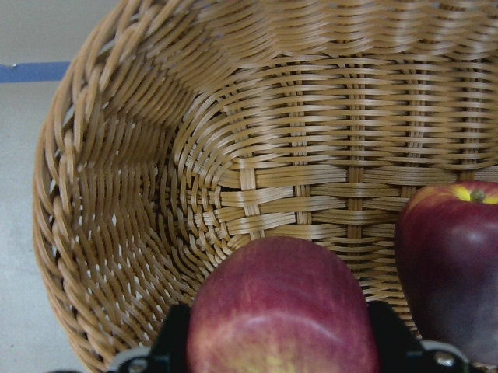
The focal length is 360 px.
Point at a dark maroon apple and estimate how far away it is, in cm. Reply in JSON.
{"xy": [281, 308], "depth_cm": 10.9}
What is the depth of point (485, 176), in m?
0.21
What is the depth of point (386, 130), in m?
0.21
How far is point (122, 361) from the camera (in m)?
0.11
